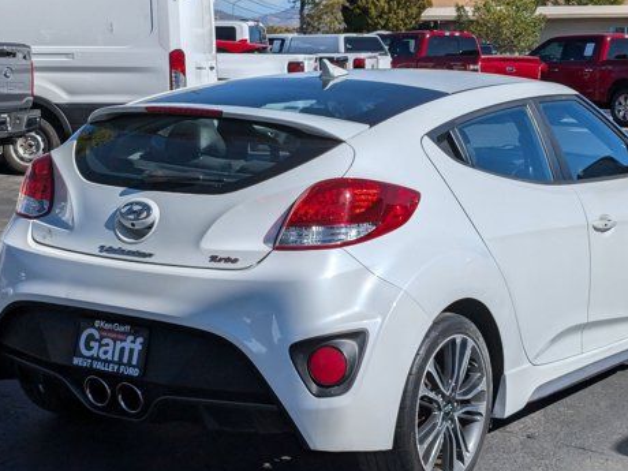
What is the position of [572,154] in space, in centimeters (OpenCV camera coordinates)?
(114, -36, 545)

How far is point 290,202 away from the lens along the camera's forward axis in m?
4.18

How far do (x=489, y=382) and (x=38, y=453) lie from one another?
5.93ft

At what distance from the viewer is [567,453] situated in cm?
497

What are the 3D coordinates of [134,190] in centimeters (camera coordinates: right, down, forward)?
(-64, -16, 448)

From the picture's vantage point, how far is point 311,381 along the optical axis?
13.2 ft

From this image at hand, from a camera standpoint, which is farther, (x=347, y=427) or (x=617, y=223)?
(x=617, y=223)

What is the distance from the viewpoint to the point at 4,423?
17.5ft

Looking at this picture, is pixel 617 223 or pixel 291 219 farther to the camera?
pixel 617 223

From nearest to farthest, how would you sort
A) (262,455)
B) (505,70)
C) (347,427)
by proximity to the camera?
(347,427) < (262,455) < (505,70)

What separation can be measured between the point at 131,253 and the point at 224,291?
16.9 inches

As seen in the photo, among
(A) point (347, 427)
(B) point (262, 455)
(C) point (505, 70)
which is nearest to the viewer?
(A) point (347, 427)

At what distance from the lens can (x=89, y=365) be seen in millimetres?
4372

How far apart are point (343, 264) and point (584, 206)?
5.31 ft

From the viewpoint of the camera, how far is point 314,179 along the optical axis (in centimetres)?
422

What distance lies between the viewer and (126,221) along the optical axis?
14.4ft

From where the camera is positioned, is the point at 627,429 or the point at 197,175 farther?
the point at 627,429

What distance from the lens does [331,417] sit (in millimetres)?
4024

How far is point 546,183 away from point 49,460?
2.29 meters

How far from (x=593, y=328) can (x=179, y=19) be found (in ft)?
33.3

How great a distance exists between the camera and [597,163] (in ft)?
18.5

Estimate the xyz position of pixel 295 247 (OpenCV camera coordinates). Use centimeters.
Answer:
(-6, 4, 411)

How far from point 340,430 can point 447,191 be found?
1004 millimetres
